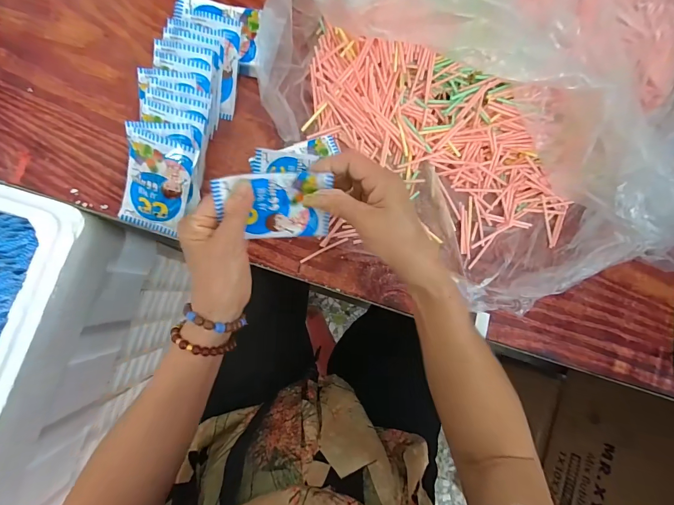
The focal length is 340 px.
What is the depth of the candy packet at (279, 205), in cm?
31.4
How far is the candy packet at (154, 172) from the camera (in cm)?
37.4
